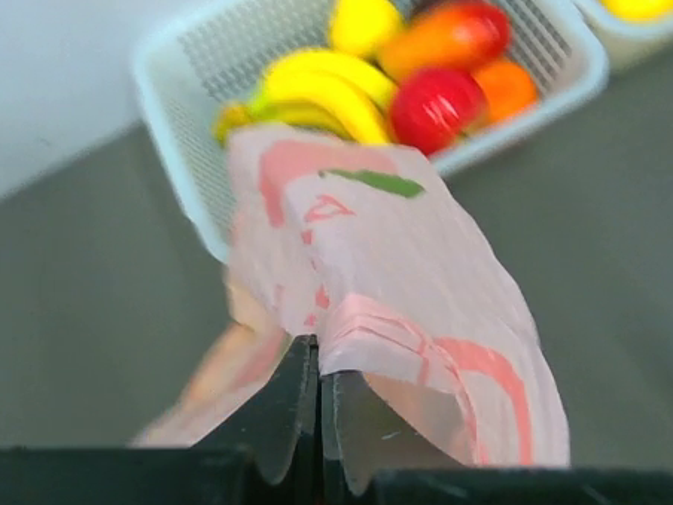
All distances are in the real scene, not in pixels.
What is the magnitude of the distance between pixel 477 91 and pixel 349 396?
1.332ft

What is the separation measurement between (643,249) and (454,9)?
0.256 m

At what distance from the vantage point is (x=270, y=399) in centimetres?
10.2

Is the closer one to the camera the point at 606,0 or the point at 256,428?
the point at 256,428

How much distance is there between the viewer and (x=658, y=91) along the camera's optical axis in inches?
21.72

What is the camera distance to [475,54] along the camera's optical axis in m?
0.489

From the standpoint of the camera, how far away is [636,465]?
44.1 cm

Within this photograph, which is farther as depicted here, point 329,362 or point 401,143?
point 401,143

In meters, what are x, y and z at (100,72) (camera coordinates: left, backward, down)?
(0.235, -0.575, -0.179)

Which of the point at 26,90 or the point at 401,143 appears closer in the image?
the point at 401,143

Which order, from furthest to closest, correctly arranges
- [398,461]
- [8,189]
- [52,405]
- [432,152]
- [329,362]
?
1. [8,189]
2. [52,405]
3. [432,152]
4. [329,362]
5. [398,461]

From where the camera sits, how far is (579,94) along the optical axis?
1.463 ft

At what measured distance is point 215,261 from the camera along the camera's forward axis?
557 millimetres

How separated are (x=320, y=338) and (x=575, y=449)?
40.0 centimetres

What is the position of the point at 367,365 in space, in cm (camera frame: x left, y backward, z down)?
(-0.6, -12.1, 2.4)

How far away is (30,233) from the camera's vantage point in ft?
1.977

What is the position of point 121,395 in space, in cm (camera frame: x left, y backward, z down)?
(19.8, -52.2, 13.1)

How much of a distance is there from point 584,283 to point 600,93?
7.58 inches

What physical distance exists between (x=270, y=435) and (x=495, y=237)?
0.463m

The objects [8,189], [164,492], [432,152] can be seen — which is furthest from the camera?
[8,189]

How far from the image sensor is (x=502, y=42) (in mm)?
488

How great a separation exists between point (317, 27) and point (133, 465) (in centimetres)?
61.4

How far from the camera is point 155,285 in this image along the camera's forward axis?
0.558m
